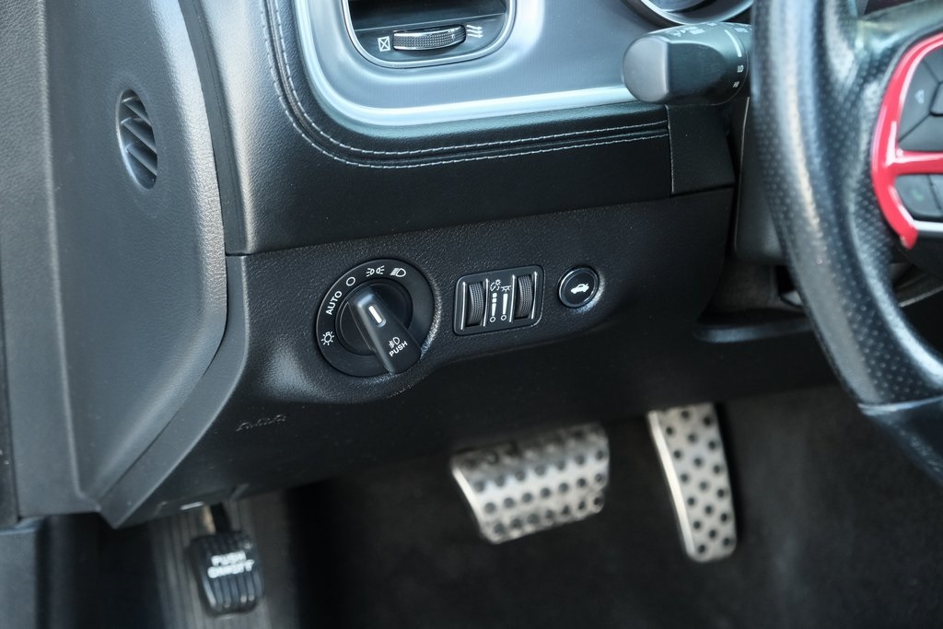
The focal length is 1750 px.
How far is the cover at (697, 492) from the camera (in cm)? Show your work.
Edges: (679, 407), (718, 560)
Real span ≈ 12.1 cm
Span in pixels = √((718 − 679)² + (560 − 407)²) = 158 px
Depth = focal length × real span / span in pixels = 1750 × 12.1 / 158 = 134.0 cm
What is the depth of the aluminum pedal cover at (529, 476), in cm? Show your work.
Edges: (457, 485), (609, 448)
Real span ≈ 11.5 cm
Span in pixels = √((609 − 457)² + (485 − 448)²) = 156 px
Depth = focal length × real span / span in pixels = 1750 × 11.5 / 156 = 129.0 cm
